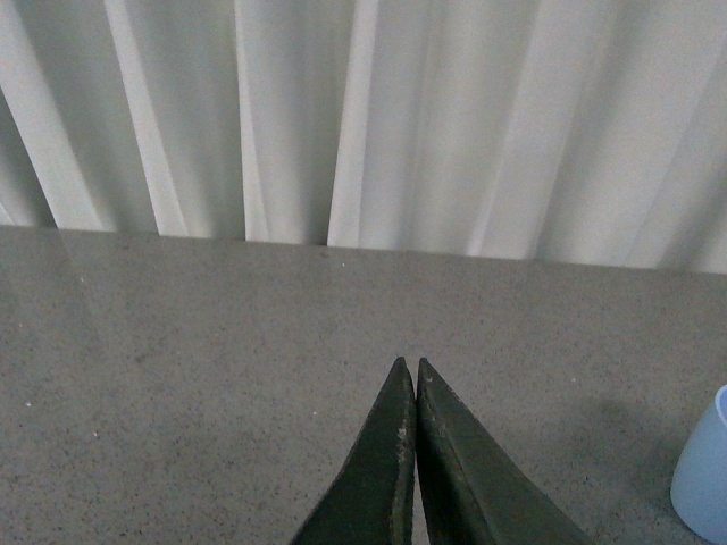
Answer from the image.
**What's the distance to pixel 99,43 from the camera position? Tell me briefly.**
536 mm.

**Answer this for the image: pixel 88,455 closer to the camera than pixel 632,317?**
yes

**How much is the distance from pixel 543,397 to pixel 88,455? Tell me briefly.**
Roughly 401 mm in a straight line.

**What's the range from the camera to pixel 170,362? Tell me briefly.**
Looks like 450 mm.

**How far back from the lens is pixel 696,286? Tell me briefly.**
Looks like 604 mm.

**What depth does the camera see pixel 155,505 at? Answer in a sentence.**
Its depth is about 330 mm.

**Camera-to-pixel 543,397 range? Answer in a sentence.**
The depth is 431 mm.

